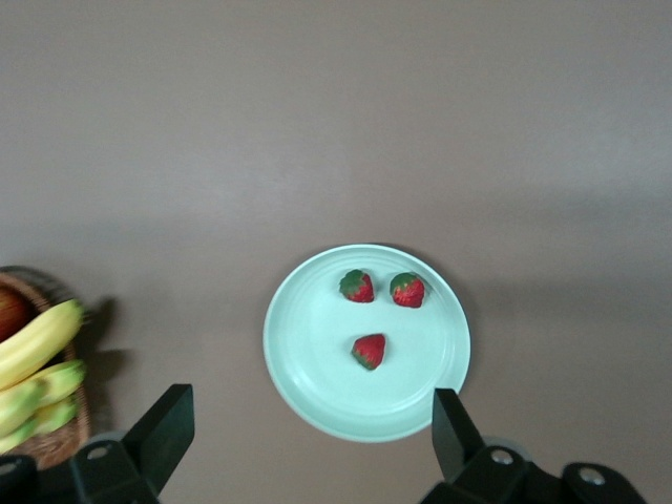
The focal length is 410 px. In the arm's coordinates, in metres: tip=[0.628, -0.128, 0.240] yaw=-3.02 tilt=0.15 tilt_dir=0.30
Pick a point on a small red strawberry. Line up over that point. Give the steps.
Small red strawberry: at (355, 284)
Spot straight below the gripper: (364, 295)
Error right in the picture ≈ -0.009 m
Error up in the picture ≈ 0.011 m
Picture right, in the arm's axes = (cos(yaw), sin(yaw)) = (cos(-3.02), sin(-3.02)) = (-0.993, -0.121)
Picture up, in the arm's axes = (-sin(yaw), cos(yaw)) = (0.121, -0.993)
Move = error right × picture right + error up × picture up = -0.009 × (-0.993, -0.121) + 0.011 × (0.121, -0.993) = (0.010, -0.010) m
Target = tip + move = (0.628, -0.128) + (0.010, -0.010) = (0.638, -0.138) m
Distance to move = √(0.010² + (-0.010)²) = 0.014 m
Lined up already (within 0.02 m)? 0.014 < 0.02, so yes
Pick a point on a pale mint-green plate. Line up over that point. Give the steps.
Pale mint-green plate: at (353, 403)
Spot straight below the gripper: (364, 295)
Error right in the picture ≈ -0.017 m
Error up in the picture ≈ -0.121 m
Picture right, in the arm's axes = (cos(yaw), sin(yaw)) = (cos(-3.02), sin(-3.02)) = (-0.993, -0.121)
Picture up, in the arm's axes = (-sin(yaw), cos(yaw)) = (0.121, -0.993)
Move = error right × picture right + error up × picture up = -0.017 × (-0.993, -0.121) + (-0.121) × (0.121, -0.993) = (0.002, 0.122) m
Target = tip + move = (0.628, -0.128) + (0.002, 0.122) = (0.630, -0.006) m
Distance to move = √(0.002² + 0.122²) = 0.122 m
Lined up already (within 0.02 m)? 0.122 ≥ 0.02, so no
